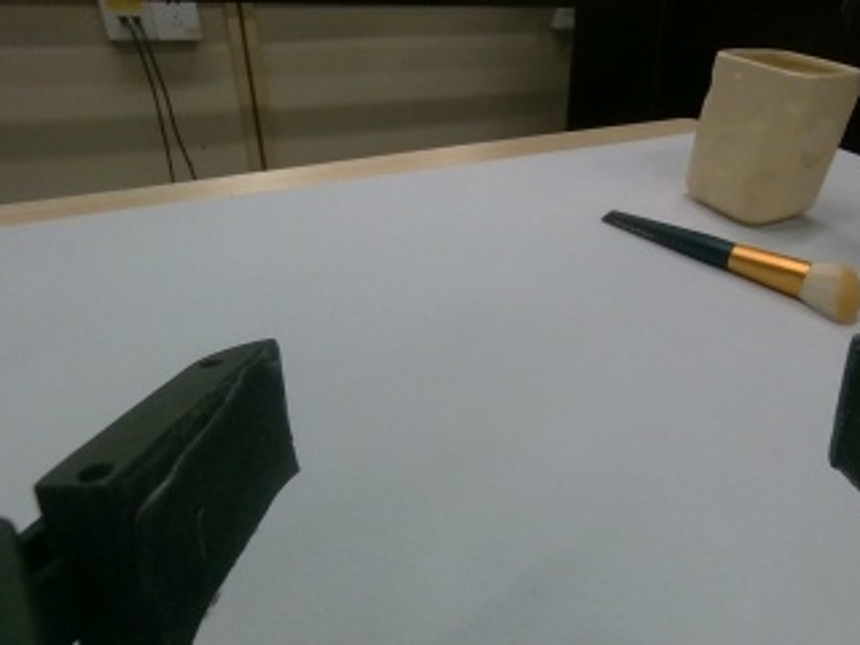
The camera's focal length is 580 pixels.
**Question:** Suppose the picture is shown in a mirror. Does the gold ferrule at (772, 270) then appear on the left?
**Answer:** yes

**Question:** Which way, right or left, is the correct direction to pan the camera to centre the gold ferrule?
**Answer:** right

